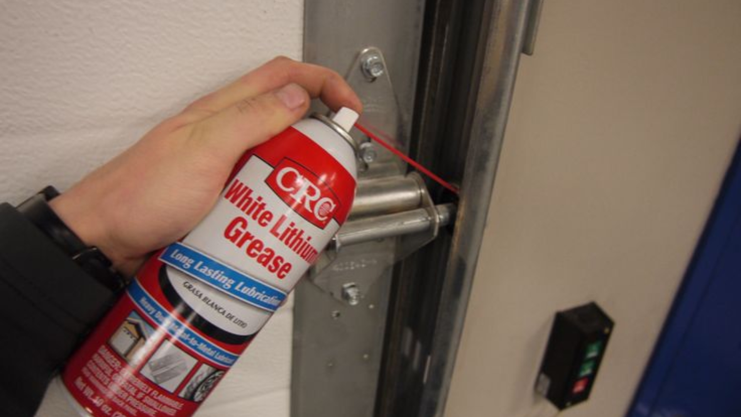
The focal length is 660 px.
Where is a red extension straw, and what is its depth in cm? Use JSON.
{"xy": [407, 159], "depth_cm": 42.0}
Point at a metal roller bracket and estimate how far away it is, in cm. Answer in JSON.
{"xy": [379, 196], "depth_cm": 42.6}
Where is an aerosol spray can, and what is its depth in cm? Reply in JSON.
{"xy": [219, 277], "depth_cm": 33.7}
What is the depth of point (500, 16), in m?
0.370
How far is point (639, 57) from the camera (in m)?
0.482
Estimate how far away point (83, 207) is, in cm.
35.3
